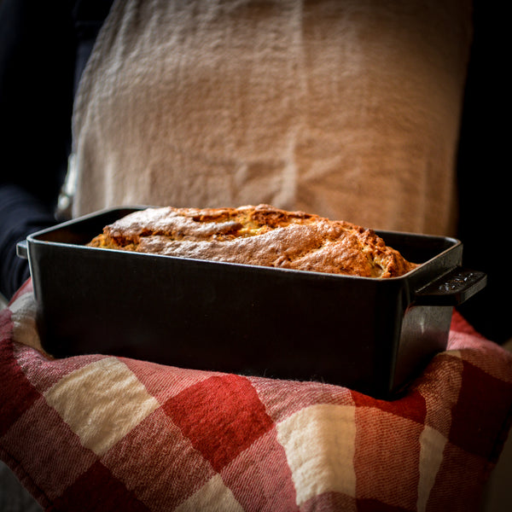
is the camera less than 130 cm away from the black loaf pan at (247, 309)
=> yes
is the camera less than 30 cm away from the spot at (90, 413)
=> no
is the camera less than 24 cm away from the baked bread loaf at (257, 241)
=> no
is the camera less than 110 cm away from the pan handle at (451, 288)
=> yes
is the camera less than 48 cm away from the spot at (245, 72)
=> no
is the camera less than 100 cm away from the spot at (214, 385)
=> yes
